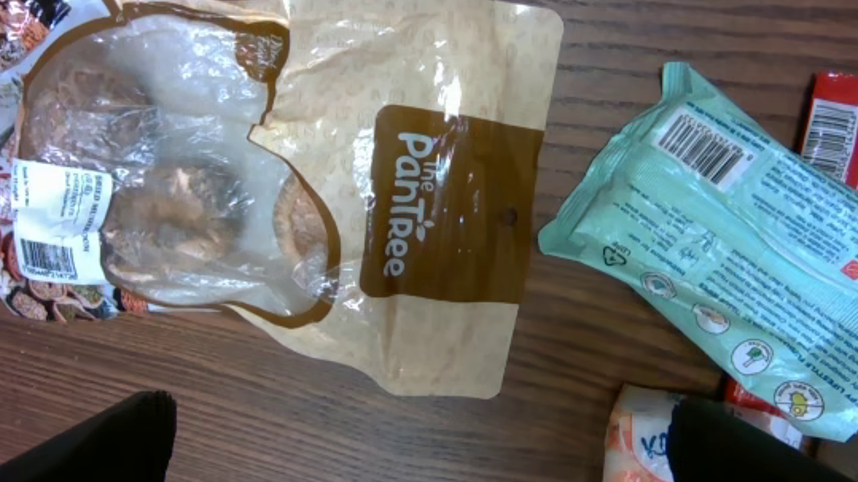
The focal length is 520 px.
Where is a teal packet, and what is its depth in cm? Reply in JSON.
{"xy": [787, 272], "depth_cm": 16.5}
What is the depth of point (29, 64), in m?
0.191
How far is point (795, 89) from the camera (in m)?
0.185
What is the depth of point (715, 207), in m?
0.171
